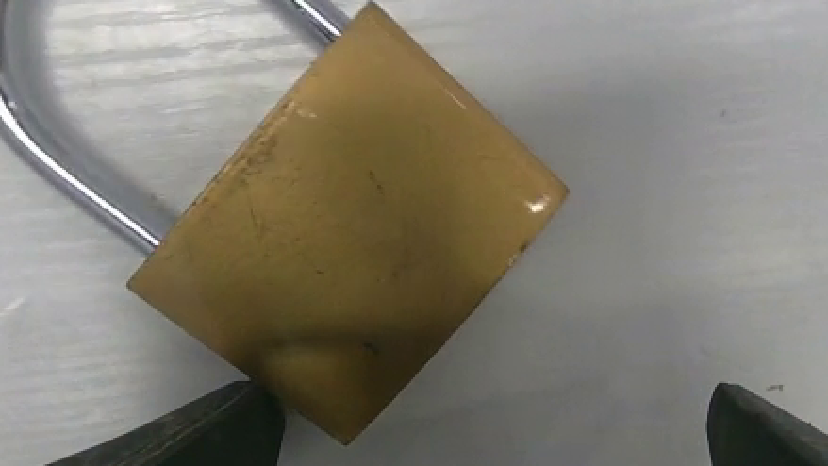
Q: In this wrist-cam shot, is the padlock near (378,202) on the left or the right side of the fingers?
A: left
Q: Quick check: fingertips to the padlock, along the approach axis, how far?
A: 1.2 cm
